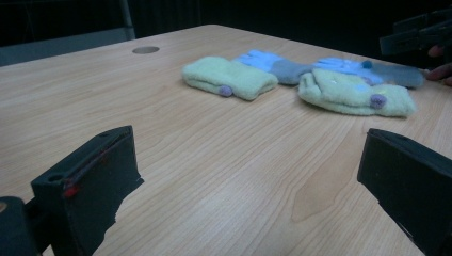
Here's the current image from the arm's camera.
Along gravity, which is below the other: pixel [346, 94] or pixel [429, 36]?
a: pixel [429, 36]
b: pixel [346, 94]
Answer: b
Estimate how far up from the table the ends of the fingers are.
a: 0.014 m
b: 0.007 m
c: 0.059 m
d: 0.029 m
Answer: c
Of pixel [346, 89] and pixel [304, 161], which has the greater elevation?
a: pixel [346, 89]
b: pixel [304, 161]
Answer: a
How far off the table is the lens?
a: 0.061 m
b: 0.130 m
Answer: b
